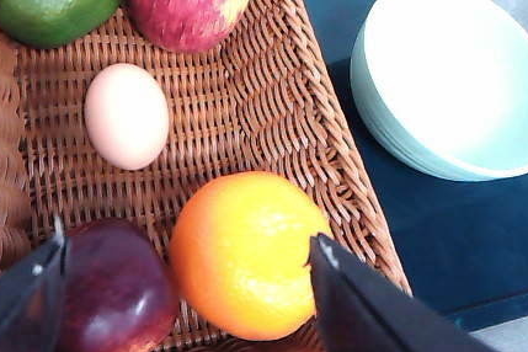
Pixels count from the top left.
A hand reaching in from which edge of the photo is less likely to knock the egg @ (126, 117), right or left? Right
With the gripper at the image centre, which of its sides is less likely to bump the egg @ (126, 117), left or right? Right
